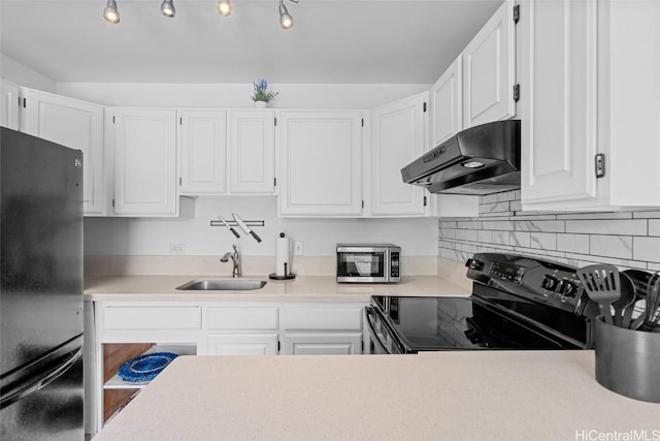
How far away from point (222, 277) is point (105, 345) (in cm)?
82

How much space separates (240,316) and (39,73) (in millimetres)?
2343

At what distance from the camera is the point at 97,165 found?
2.23 meters

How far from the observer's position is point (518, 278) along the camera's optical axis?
4.64 ft

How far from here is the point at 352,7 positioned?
168 cm

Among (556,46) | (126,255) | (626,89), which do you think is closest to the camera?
(626,89)

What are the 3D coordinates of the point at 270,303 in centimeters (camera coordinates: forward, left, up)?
(199, 36, -50)

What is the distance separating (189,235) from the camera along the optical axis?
2609mm

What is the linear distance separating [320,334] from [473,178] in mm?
1237

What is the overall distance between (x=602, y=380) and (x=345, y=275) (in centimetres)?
164

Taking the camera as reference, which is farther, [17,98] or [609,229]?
[17,98]

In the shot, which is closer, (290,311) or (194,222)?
(290,311)

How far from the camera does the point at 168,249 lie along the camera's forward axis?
260 cm

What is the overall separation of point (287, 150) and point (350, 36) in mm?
814

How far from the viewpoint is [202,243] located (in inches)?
103

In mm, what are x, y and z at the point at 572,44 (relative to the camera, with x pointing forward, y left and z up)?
(877, -644, 465)

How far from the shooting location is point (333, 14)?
174 centimetres

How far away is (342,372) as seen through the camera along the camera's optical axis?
81 cm

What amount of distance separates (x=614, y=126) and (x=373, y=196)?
62.0 inches

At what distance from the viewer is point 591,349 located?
39.2 inches

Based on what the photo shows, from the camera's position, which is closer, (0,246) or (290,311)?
(0,246)

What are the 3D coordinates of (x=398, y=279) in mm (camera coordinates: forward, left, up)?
(2264, -470, -403)

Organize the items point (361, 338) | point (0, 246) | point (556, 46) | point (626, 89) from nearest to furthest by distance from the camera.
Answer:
point (626, 89) < point (556, 46) < point (0, 246) < point (361, 338)
